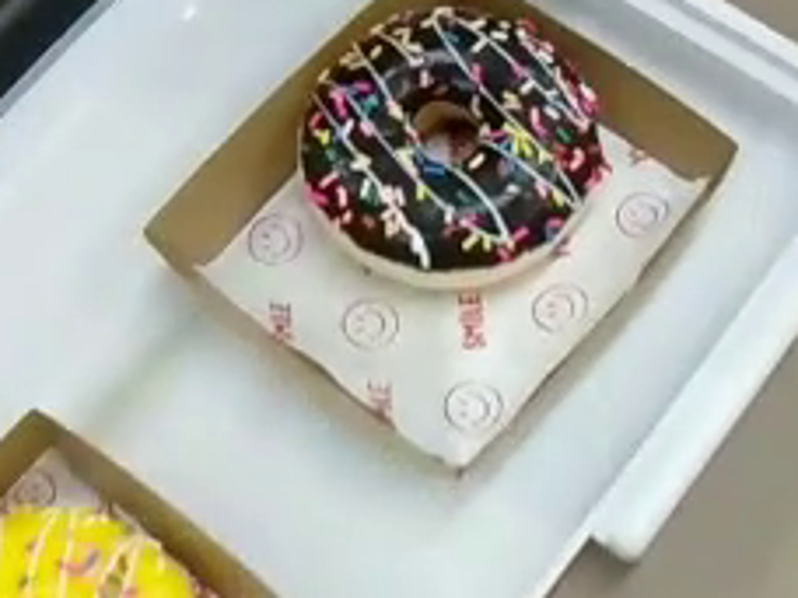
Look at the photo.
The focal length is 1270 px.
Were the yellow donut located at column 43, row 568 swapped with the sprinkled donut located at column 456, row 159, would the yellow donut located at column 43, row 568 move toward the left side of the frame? no
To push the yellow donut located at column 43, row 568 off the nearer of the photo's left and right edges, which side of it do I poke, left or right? right
